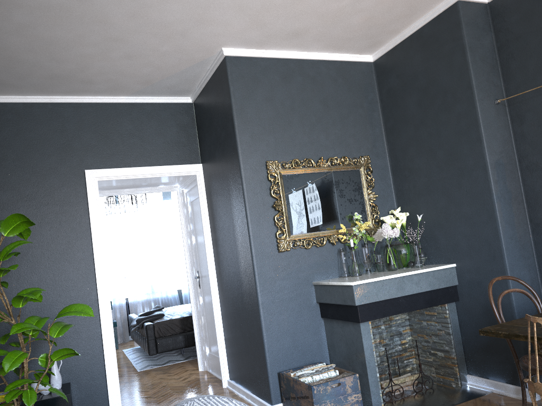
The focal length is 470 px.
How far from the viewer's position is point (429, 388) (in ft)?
12.5

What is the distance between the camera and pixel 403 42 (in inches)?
162

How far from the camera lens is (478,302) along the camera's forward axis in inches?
143

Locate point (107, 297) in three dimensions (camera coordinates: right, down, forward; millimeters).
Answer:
(-1516, 808, 4358)

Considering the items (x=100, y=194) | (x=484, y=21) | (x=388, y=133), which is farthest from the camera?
(x=100, y=194)

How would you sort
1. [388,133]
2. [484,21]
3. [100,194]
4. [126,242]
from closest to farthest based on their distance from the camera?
[484,21] < [388,133] < [100,194] < [126,242]

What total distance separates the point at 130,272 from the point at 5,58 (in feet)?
19.0

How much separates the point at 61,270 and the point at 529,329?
376 centimetres

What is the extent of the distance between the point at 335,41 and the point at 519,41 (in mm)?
1432

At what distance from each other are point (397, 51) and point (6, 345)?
4.27m

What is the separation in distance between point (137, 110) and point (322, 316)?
107 inches

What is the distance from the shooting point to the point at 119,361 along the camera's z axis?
6836 mm

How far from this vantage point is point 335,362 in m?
3.84

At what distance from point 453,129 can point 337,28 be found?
1239 millimetres

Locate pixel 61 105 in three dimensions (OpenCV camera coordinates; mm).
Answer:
(-1991, -993, 4452)

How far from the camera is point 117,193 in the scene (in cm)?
544

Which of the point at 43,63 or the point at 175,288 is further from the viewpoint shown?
the point at 175,288

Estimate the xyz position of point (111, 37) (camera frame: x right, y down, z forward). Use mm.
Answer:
(-1179, -1282, 3468)

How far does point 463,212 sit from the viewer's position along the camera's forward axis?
12.1 feet

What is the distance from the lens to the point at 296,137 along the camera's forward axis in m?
4.09

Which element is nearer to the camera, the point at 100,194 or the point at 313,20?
the point at 313,20

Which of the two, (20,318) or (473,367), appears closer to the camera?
(473,367)

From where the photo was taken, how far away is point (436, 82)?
12.5 ft
